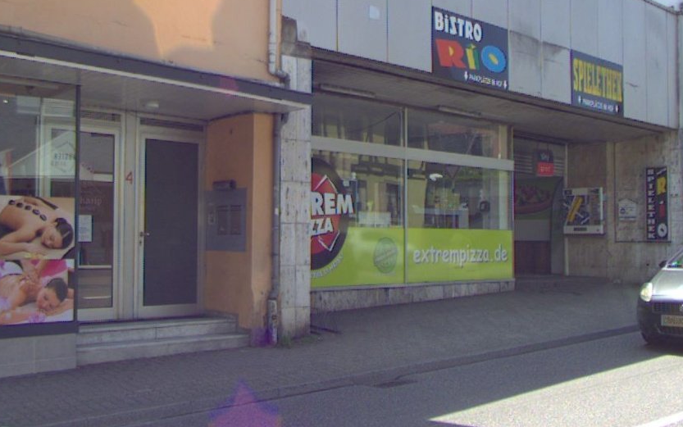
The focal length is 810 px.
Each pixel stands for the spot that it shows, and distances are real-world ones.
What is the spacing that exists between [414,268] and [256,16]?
19.7 ft

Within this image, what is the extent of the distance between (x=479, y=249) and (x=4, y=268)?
1009 centimetres

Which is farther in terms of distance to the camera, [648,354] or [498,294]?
[498,294]

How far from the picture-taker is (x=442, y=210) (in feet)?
51.0

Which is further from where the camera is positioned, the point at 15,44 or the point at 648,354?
the point at 648,354

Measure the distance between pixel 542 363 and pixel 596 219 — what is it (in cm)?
1068

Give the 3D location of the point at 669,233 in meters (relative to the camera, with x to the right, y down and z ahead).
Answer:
(7.13, 0.41, 18.82)

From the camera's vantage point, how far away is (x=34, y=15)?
7670 mm

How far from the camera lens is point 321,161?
1265 cm

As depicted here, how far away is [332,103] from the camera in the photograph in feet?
47.4

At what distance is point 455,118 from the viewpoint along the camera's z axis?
649 inches

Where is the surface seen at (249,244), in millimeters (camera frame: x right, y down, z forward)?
(-1131, 360, 9707)

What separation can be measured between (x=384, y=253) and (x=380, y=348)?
171 inches

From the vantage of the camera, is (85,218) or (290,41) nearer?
(85,218)

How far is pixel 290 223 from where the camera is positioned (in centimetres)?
1012

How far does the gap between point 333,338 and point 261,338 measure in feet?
2.92

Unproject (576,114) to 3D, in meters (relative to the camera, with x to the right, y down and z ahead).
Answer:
(4.66, -1.93, 16.94)

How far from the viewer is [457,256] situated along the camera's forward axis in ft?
49.9

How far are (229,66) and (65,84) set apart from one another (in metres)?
1.96

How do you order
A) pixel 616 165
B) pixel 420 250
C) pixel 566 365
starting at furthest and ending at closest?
pixel 616 165 > pixel 420 250 > pixel 566 365

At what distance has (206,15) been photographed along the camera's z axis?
30.2 feet

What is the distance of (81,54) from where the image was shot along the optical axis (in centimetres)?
712

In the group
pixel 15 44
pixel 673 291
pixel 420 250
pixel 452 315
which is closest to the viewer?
pixel 15 44
